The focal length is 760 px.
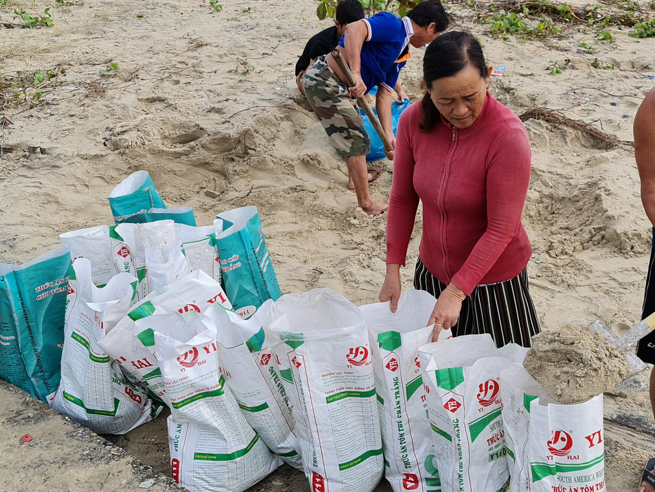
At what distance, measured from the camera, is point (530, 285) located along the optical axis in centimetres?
388

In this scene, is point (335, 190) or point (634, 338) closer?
point (634, 338)

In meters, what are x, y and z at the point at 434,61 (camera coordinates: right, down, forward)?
(0.30, -0.51, 2.07)

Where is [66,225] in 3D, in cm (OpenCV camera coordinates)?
(-144, -12, 446)

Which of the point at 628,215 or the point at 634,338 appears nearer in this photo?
the point at 634,338

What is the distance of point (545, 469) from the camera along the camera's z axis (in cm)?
172

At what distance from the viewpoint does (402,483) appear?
7.07ft

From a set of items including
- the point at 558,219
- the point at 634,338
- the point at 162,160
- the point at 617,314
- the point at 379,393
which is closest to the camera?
the point at 634,338

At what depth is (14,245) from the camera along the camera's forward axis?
414 centimetres

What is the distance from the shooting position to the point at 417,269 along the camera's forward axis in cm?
273

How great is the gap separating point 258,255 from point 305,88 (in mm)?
2085

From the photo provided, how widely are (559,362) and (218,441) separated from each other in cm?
108

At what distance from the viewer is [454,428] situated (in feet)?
6.28

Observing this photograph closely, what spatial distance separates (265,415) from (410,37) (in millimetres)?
2803

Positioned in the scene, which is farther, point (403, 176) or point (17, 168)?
point (17, 168)

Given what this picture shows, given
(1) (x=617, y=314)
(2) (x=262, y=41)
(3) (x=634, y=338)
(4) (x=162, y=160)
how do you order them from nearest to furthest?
1. (3) (x=634, y=338)
2. (1) (x=617, y=314)
3. (4) (x=162, y=160)
4. (2) (x=262, y=41)

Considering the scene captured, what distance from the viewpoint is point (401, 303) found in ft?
7.49

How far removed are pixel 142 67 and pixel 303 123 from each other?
5.54 ft

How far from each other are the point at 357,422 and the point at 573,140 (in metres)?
3.39

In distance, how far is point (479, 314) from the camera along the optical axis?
2530 millimetres

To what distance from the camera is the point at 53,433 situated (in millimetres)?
2488

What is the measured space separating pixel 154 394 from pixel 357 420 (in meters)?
0.81

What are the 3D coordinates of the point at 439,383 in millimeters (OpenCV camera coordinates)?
(285, 346, 1891)
